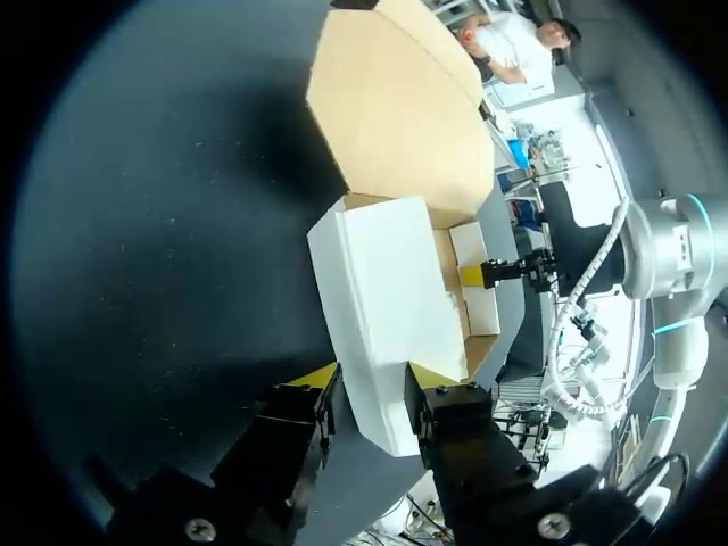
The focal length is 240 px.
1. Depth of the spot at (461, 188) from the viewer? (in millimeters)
199 millimeters
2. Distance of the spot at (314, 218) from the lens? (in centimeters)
14.8 centimeters
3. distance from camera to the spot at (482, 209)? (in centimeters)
40.6 centimeters
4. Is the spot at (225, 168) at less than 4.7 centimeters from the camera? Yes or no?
no
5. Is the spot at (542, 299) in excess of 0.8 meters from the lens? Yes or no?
yes
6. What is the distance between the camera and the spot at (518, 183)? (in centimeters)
325.2 centimeters
